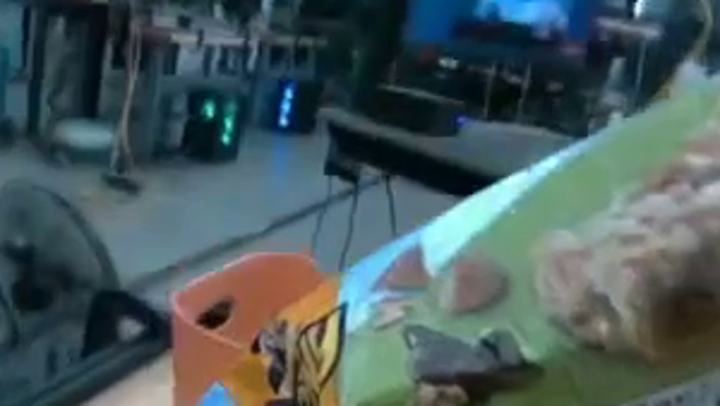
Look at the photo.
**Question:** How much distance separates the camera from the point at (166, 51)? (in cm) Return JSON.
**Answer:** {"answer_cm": 467.0}

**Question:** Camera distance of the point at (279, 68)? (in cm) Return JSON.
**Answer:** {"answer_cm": 512.2}

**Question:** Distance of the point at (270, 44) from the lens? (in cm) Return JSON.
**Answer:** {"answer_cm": 508.5}

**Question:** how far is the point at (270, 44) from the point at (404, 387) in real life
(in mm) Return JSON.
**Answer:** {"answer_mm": 5136}

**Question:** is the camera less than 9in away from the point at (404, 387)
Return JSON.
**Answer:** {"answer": true}

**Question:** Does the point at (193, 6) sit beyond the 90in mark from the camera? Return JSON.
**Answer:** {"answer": true}

